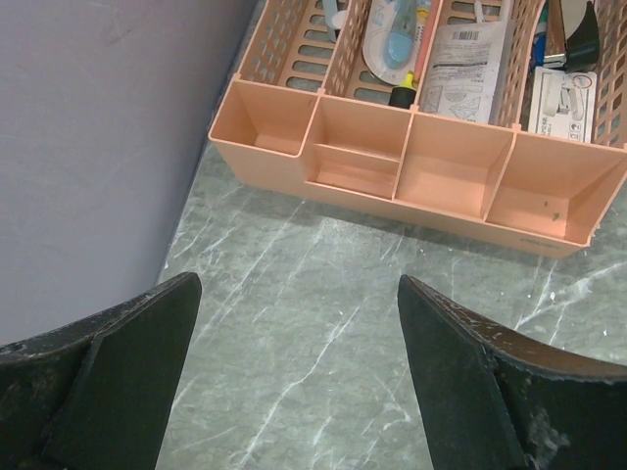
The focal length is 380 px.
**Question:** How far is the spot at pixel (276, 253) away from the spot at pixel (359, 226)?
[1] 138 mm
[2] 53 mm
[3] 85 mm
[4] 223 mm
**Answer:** 3

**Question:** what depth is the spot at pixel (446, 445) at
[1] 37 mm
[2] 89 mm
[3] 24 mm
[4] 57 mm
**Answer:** 2

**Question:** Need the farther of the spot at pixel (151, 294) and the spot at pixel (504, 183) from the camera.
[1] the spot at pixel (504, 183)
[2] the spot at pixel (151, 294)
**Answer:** 1

